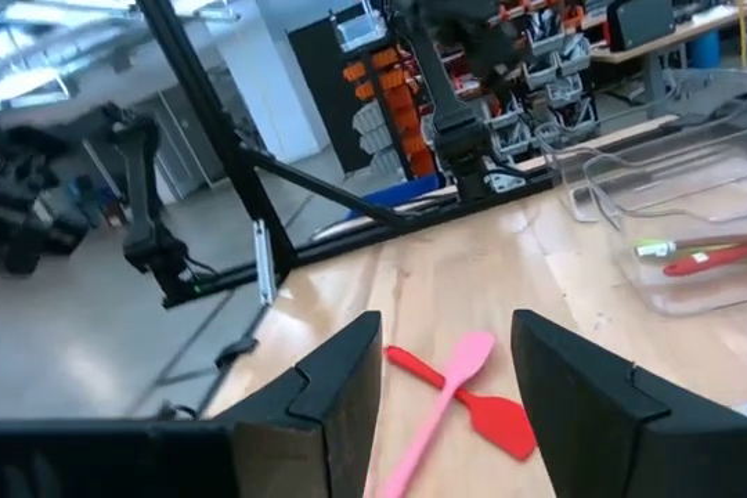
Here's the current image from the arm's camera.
Prompt: In a selfie-style mirrored version of this photo, is the red spatula located at (500, 421) on the right side?
Response: No

Prompt: For someone facing the lens head-on, which arm, right or left, would have to reach across their body to touch the red spatula located at (500, 421)?
Response: Right

